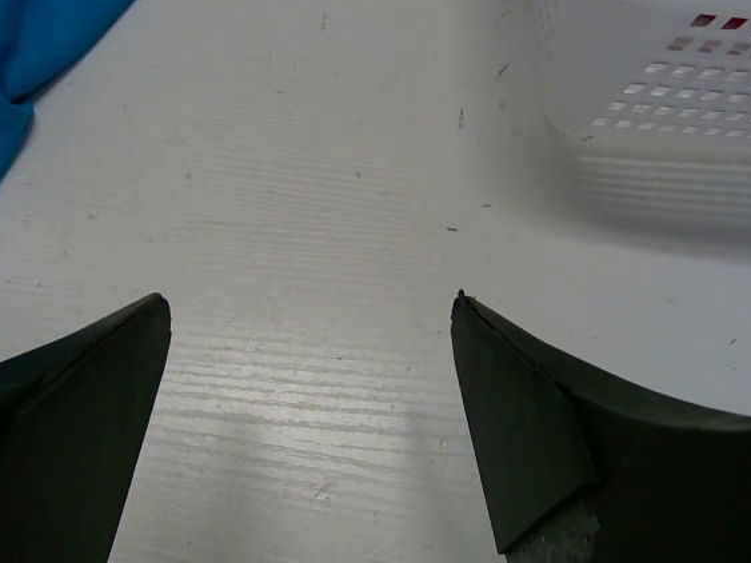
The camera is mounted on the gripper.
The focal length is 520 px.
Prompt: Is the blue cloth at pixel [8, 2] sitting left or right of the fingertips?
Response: left

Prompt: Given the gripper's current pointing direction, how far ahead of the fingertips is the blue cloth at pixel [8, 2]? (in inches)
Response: 8.2

